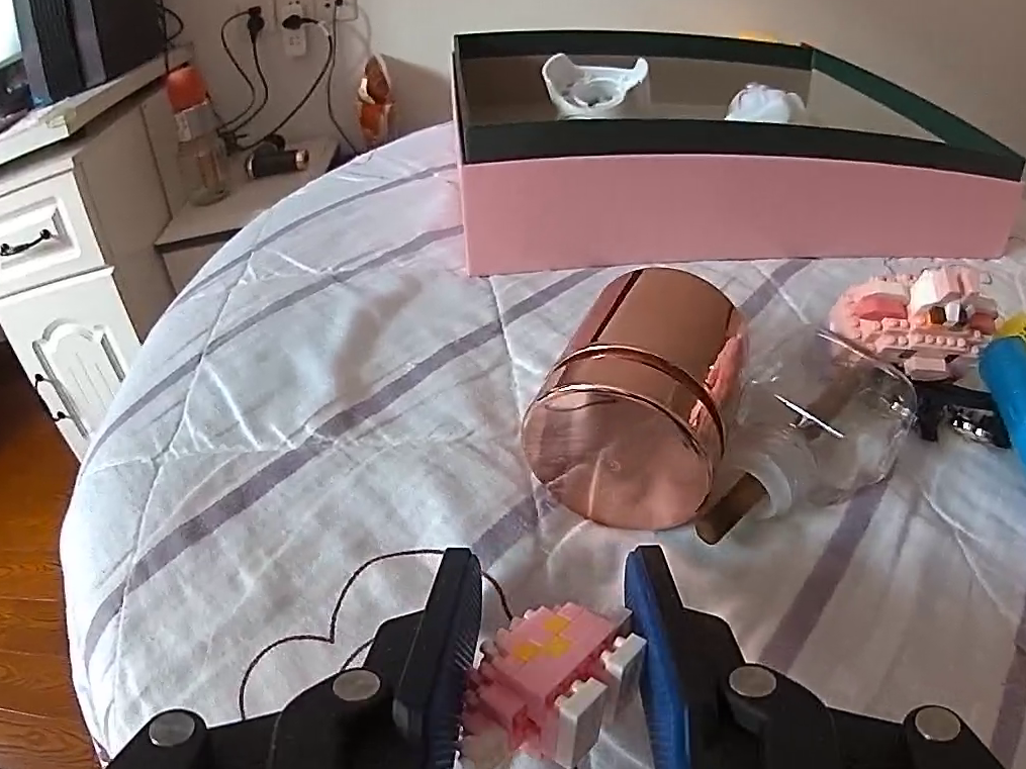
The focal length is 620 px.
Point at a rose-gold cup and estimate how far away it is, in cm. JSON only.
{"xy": [625, 421], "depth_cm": 12.8}
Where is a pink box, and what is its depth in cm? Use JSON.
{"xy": [877, 171], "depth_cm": 22.4}
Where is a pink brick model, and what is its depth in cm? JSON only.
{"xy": [552, 677], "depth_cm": 8.6}
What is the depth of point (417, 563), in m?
0.136
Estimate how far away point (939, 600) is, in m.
0.124
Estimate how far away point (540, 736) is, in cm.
8.6
